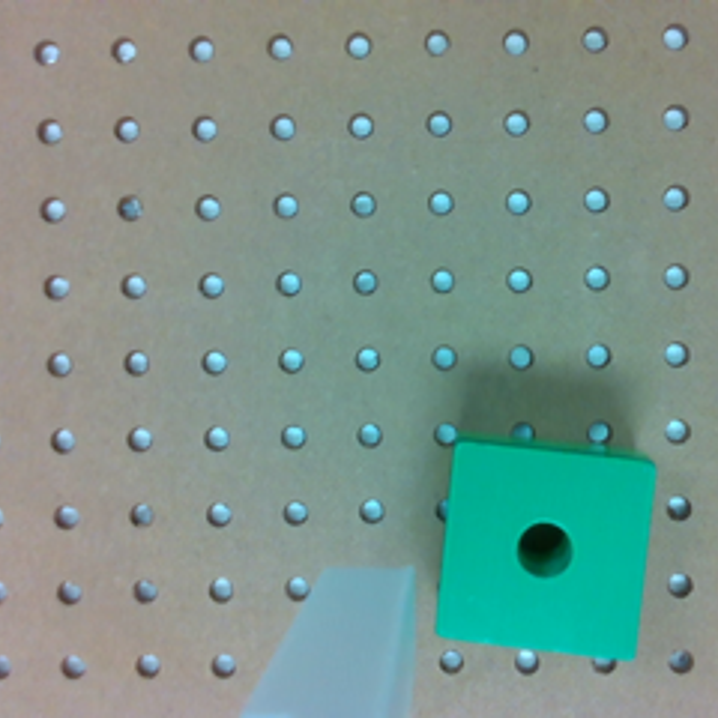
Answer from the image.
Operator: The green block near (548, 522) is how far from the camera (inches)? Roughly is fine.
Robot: 11 inches.
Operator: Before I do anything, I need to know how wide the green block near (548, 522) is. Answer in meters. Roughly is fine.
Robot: 0.06 meters.
